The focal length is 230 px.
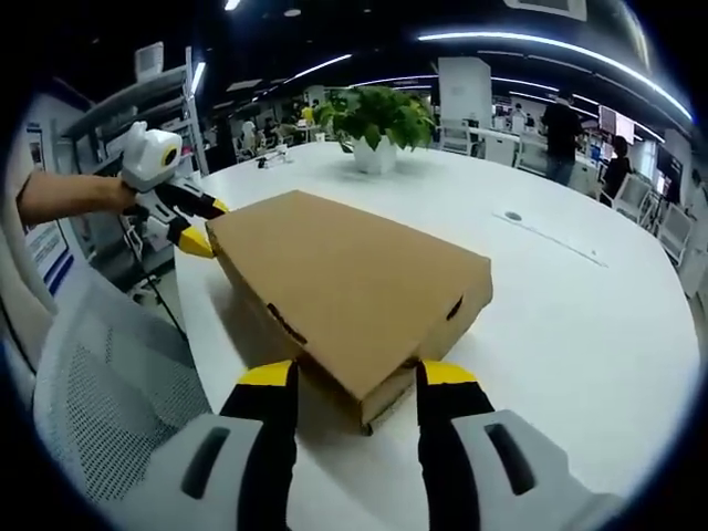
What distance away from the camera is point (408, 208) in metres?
0.48

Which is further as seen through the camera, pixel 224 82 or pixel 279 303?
pixel 224 82

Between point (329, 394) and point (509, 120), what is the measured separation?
232.58 inches

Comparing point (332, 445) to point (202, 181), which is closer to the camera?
point (332, 445)

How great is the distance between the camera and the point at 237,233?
0.21 m

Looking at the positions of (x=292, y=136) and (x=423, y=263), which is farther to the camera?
(x=292, y=136)

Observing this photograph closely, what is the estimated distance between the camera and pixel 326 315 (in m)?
0.12

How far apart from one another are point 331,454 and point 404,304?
13.8 cm

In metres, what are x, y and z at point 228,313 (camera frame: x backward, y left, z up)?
(-0.274, 0.168, -0.069)

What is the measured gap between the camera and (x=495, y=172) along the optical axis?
2.359ft

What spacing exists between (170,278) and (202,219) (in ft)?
5.67

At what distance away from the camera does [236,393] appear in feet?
0.24

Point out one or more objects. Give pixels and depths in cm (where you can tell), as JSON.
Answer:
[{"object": "grey mesh chair", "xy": [100, 375]}, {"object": "potted green plant", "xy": [382, 122], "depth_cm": 57.5}]

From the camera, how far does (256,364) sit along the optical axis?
0.693 feet

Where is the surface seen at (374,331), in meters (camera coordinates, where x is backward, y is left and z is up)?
(-0.111, -0.010, -0.034)

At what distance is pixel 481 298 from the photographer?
0.508ft

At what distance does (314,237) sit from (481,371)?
0.652 ft

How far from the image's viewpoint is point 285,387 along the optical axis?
0.08 meters
